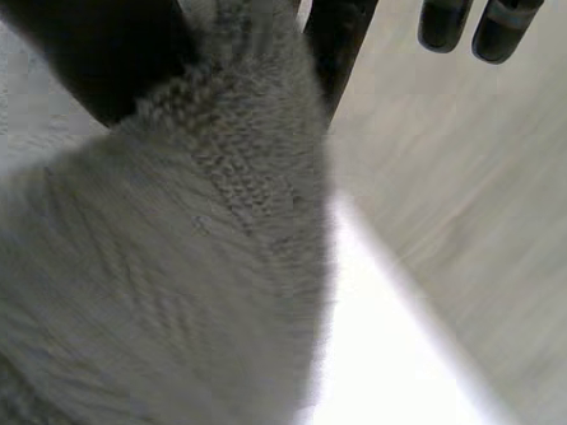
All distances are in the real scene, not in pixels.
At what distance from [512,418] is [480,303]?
0.447 feet

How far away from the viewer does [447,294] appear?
0.664 metres

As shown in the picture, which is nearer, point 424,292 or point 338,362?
point 338,362

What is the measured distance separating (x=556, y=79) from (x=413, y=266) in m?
0.298

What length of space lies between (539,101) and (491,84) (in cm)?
6.7

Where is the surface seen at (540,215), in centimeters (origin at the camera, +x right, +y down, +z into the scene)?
(30.8, 0.4, 59.6)

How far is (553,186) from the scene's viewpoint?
0.589 metres

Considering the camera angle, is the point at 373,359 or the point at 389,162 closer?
the point at 373,359

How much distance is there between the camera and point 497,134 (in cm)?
63.6

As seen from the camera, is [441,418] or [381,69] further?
[381,69]

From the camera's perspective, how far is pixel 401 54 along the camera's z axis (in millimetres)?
737

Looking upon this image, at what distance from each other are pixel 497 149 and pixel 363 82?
0.240 meters

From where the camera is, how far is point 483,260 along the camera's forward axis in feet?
2.089

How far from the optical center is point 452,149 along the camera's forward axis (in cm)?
67.5

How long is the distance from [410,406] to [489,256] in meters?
0.227

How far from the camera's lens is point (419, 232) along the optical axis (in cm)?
69.7

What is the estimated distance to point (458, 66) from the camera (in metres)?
0.678

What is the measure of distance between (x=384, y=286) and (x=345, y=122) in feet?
0.897

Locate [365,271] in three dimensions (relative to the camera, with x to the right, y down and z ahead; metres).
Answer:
(0.108, 0.078, 0.669)

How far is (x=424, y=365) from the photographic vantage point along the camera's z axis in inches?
23.37

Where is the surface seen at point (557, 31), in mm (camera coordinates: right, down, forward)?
(336, -222, 598)
